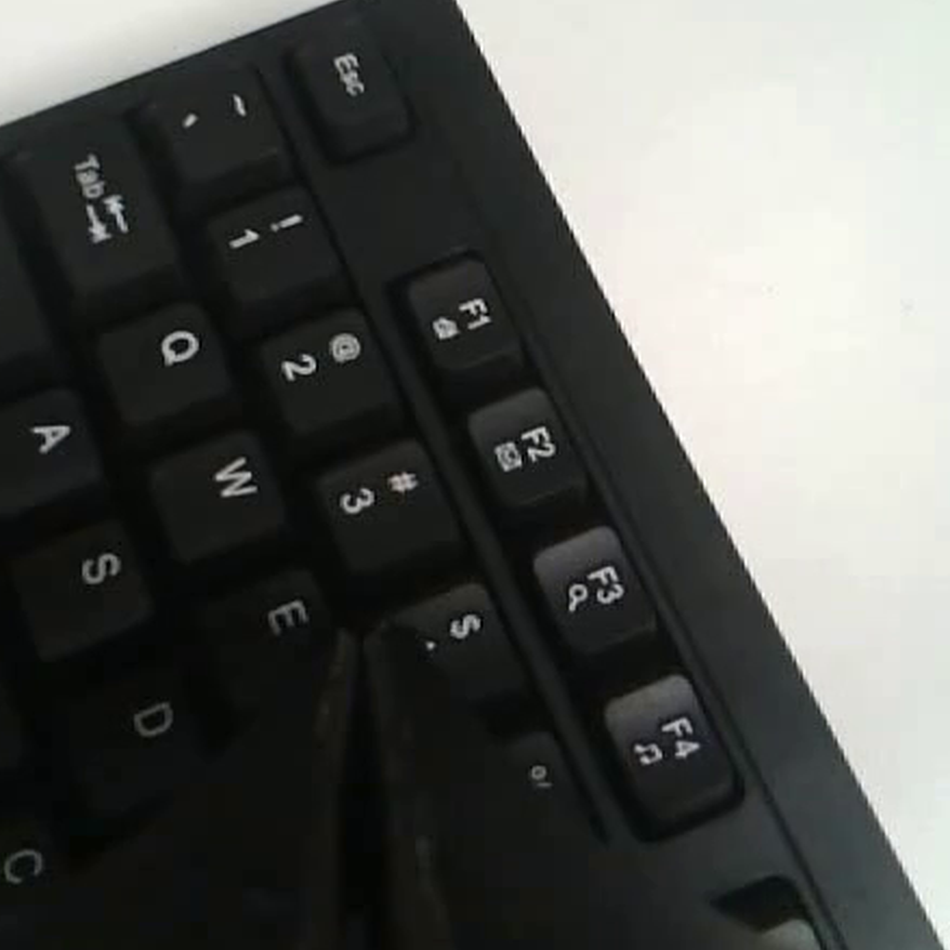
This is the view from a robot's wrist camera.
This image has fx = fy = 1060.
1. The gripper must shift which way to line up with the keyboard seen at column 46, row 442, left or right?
left
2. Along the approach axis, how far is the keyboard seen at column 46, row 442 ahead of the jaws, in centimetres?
2.5 centimetres
